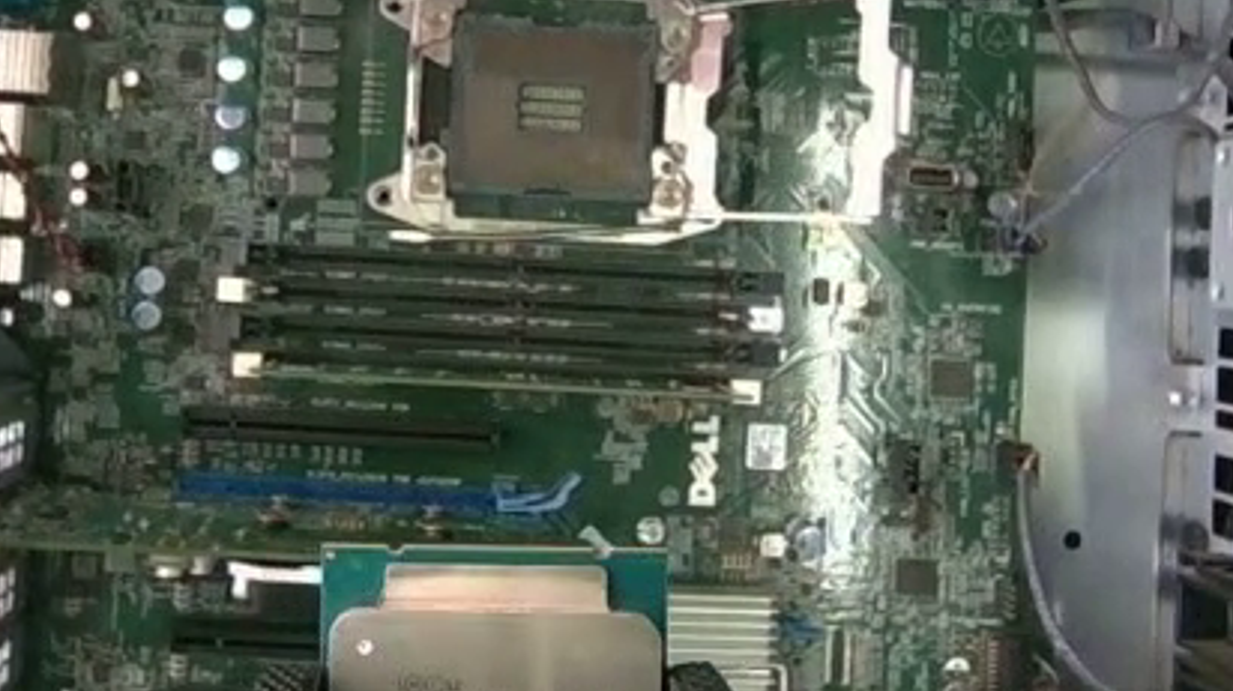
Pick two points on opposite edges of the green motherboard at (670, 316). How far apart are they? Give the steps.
Physical size ~ 29.3 cm
Opposite edges: (19, 307), (1022, 321)
Size in pixels = sqrt((1022 - 19)**2 + (321 - 307)**2) = 1003 px
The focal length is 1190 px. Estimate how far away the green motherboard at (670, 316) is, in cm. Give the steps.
Depth = focal length * physical size / size in pixels = 1190 * 29.3 / 1003 = 34.8 cm
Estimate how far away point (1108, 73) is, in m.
0.368
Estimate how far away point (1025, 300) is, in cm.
34.9
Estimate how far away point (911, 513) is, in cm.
34.5
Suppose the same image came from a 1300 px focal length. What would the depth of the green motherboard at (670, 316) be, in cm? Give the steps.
Depth = focal length * physical size / size in pixels = 1300 * 29.3 / 1003 = 38.0 cm
